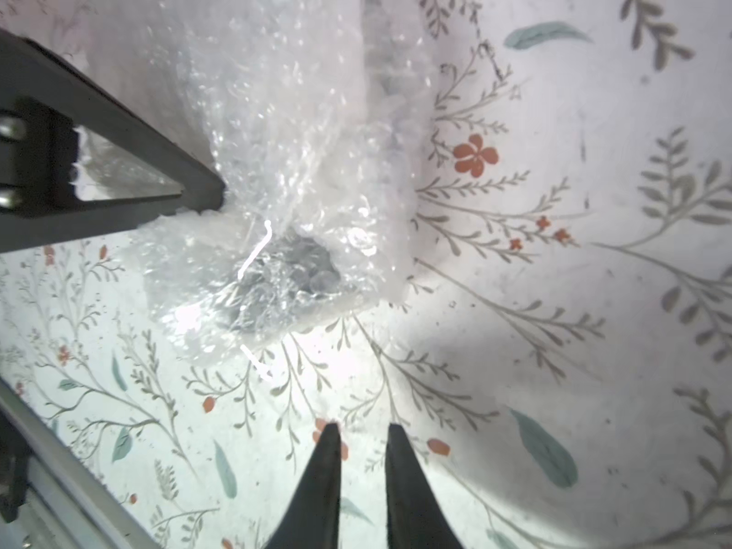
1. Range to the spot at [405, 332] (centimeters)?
Around 12.1 cm
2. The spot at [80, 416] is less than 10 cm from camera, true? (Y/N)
N
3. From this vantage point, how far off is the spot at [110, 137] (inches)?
Around 4.2 in
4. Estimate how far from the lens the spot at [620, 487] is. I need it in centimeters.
Around 9.4 cm
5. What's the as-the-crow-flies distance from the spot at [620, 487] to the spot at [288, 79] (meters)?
Around 0.154 m
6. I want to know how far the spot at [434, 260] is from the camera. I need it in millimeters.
Around 116 mm
